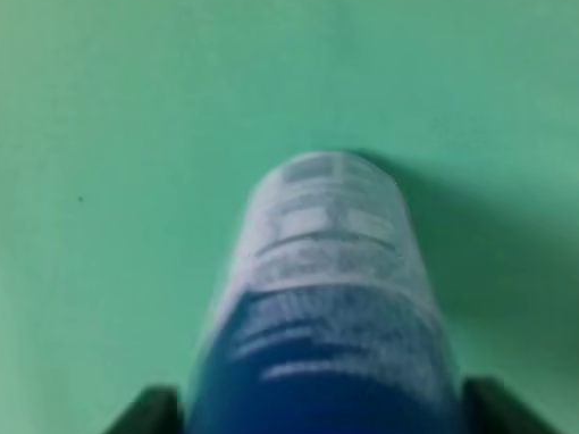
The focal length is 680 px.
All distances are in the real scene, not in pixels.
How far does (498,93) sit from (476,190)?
30 mm

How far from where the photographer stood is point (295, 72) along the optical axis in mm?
212

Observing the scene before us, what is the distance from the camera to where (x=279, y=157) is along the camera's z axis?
0.723 ft

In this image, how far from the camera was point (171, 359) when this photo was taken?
0.802ft

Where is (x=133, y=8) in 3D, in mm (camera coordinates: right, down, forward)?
(-47, -63, 212)

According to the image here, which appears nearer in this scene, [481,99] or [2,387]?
[481,99]

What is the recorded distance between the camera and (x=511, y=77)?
0.681 feet

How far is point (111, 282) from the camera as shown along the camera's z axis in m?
0.238

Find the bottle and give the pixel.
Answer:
[332,307]

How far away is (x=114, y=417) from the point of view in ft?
0.831

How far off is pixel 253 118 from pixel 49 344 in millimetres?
112

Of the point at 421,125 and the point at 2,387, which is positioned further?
the point at 2,387

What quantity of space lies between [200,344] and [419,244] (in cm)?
8.4

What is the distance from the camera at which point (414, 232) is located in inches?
8.73

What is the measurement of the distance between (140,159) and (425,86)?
9.3cm

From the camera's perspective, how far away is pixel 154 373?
247mm

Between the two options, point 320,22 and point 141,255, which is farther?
point 141,255

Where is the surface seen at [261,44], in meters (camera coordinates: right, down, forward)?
(-0.008, -0.052, 0.211)
